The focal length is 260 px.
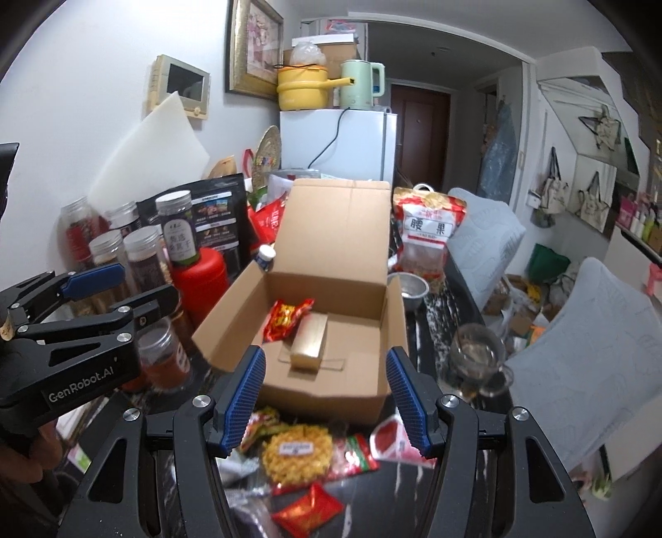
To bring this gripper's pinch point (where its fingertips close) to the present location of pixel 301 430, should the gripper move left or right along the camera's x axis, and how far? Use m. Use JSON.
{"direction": "left", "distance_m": 0.032}

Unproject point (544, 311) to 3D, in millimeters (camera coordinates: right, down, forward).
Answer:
(1584, 207, 1338)

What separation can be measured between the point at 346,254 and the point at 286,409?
0.30 m

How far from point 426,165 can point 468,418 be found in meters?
4.03

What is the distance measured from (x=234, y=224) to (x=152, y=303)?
38.5 centimetres

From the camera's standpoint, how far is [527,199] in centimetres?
142.5

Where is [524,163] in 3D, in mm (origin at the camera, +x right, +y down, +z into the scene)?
(1466, -876, 1298)

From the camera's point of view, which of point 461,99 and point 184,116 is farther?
point 461,99

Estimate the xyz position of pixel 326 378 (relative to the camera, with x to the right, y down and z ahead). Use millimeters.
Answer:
(1, 154, 389)

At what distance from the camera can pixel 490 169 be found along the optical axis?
5.403 feet

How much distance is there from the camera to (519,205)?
147.8 centimetres

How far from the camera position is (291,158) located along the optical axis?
1.05m

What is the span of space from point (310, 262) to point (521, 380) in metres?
0.67

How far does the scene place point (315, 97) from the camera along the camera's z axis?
2.840 feet

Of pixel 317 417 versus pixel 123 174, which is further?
pixel 123 174

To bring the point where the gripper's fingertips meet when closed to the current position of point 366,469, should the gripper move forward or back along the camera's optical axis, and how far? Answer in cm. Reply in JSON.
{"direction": "forward", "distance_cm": 12.6}

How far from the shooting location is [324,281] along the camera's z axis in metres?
0.48

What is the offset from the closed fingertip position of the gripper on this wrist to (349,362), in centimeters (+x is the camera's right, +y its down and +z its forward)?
(3.9, 10.0, 28.8)

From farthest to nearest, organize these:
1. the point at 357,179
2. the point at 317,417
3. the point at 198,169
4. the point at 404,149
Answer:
the point at 404,149 → the point at 357,179 → the point at 198,169 → the point at 317,417

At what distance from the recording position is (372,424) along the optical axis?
318 mm

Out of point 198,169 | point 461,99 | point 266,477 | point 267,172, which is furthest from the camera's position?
point 461,99

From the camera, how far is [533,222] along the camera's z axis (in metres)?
1.52

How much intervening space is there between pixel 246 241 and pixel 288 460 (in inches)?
16.36

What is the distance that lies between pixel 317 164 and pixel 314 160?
0.02 m

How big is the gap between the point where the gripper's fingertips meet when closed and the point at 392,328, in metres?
0.24

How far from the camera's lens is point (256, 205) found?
0.72 meters

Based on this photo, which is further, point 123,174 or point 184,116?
point 184,116
